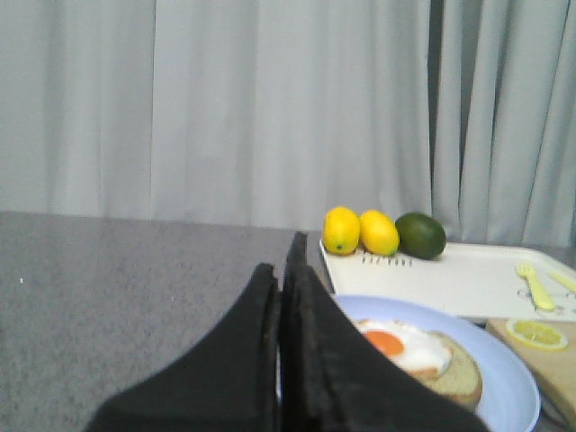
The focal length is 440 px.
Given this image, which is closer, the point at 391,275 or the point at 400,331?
the point at 400,331

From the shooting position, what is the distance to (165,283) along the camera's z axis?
21.92 inches

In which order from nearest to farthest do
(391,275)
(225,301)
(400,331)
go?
(400,331)
(225,301)
(391,275)

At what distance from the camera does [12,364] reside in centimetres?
37.2

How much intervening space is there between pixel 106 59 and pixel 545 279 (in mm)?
777

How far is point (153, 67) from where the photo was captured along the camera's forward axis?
0.76m

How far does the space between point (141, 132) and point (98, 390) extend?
1.693 ft

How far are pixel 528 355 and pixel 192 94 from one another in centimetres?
62.0

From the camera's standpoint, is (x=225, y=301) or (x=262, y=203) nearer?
(x=225, y=301)

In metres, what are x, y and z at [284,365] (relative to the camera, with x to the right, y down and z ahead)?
(-0.001, 0.038, 0.100)

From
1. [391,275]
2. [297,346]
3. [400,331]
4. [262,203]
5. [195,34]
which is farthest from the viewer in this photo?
[262,203]

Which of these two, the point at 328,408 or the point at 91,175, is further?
the point at 91,175

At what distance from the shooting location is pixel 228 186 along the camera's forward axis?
2.653 feet

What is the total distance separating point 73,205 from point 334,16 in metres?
0.57

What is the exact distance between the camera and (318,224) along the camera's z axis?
0.83 m

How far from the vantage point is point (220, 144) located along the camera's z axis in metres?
0.79

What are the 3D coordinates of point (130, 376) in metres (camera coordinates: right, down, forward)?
(-0.132, 0.150, 0.369)

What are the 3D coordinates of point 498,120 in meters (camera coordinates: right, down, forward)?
(0.383, -0.139, 0.813)

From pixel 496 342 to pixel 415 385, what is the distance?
0.39 m

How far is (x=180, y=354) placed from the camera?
406 millimetres

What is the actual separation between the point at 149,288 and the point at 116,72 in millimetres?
409

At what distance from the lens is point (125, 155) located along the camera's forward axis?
31.04 inches

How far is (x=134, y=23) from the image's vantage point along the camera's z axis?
0.74m
